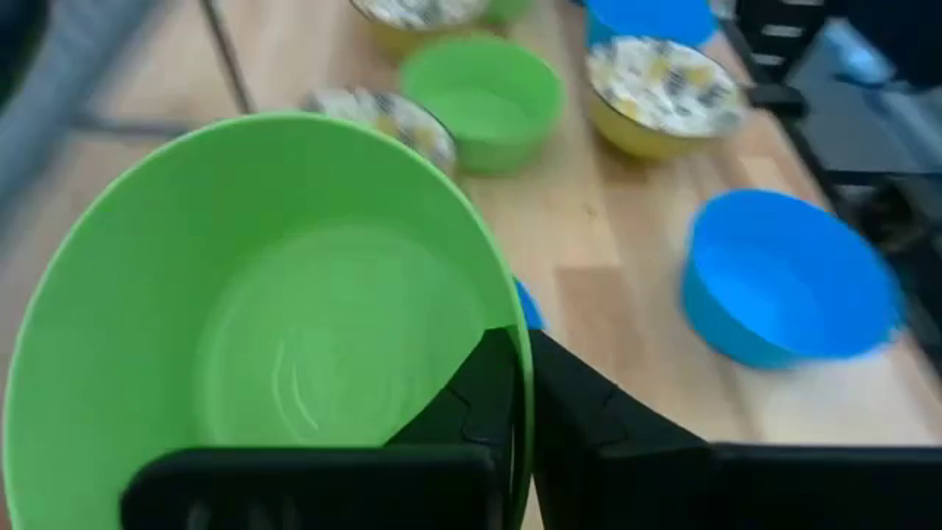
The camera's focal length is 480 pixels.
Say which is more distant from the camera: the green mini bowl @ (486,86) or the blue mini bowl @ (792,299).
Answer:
green mini bowl
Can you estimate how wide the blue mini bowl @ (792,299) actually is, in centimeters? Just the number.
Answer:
12.1
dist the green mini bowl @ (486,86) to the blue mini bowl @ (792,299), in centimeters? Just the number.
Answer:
28.3
